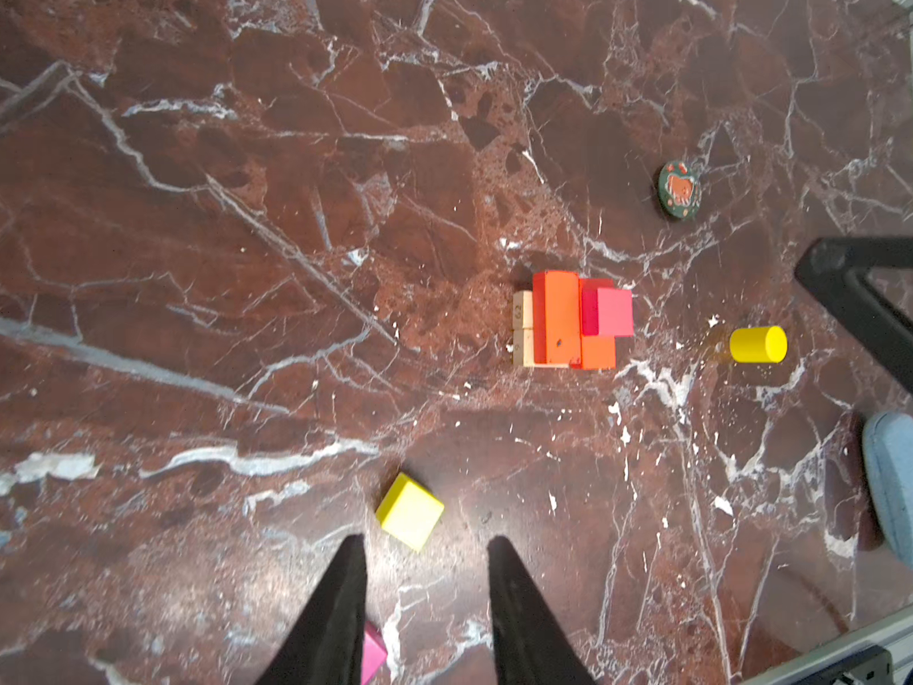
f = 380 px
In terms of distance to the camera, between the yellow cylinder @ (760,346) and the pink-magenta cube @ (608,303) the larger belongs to the yellow cylinder.
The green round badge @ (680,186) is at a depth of 33.8 cm.
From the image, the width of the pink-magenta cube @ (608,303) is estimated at 3.4 cm.
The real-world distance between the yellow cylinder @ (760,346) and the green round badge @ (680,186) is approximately 15.0 cm.
